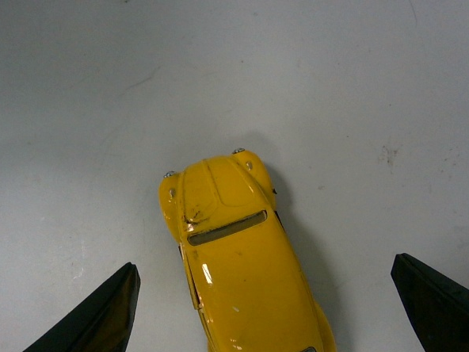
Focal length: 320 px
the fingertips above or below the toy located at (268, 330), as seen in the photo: above
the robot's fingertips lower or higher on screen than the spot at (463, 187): lower
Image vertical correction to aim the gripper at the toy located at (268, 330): down
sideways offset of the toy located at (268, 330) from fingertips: right by 0.2 in
